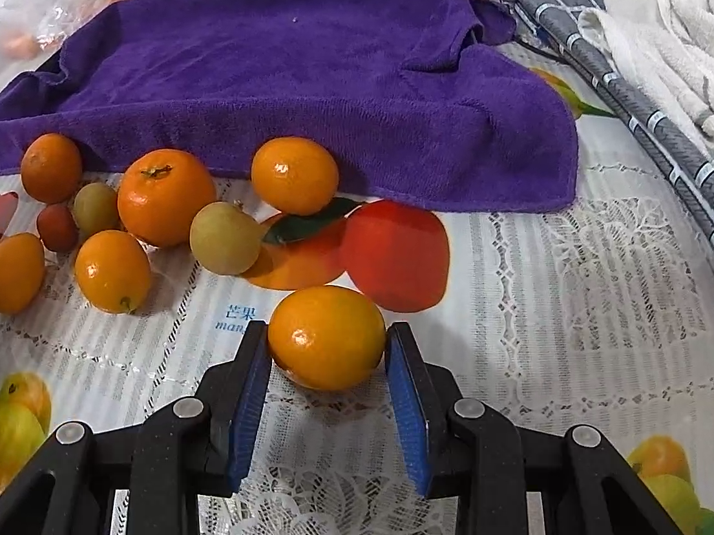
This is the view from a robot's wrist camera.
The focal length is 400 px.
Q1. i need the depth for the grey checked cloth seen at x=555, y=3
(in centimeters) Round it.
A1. 23cm.

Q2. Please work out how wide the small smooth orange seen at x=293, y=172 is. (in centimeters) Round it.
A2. 4cm.

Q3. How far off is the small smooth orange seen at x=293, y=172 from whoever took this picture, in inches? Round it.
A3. 6in.

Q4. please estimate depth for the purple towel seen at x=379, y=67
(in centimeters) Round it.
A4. 23cm.

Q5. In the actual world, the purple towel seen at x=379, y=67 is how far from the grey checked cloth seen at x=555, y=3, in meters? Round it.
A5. 0.16m.

